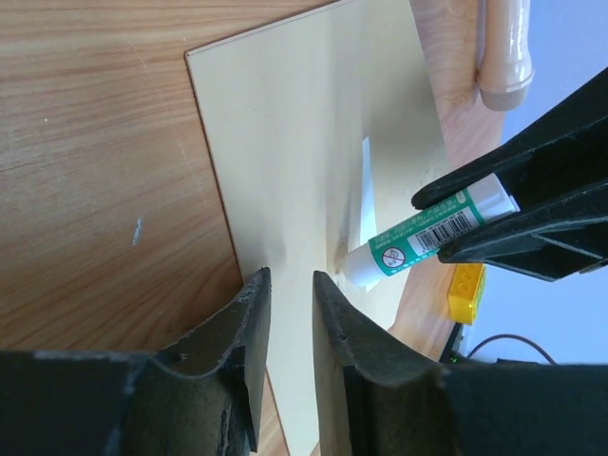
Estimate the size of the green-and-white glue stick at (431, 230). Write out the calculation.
True size ≈ 7.5 cm
Endpoints: (346, 277), (506, 191)
Size in the image = √((506 − 346)² + (277 − 191)²) = 182 px
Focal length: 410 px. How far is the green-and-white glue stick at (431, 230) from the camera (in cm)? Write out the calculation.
Depth = focal length × true size / size in the image = 410 × 7.5 / 182 = 16.9 cm
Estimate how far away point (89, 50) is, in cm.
8.3
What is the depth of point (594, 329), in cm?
79.6
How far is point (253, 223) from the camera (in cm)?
14.2
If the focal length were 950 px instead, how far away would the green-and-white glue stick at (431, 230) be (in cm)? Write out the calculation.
Depth = focal length × true size / size in the image = 950 × 7.5 / 182 = 39.1 cm
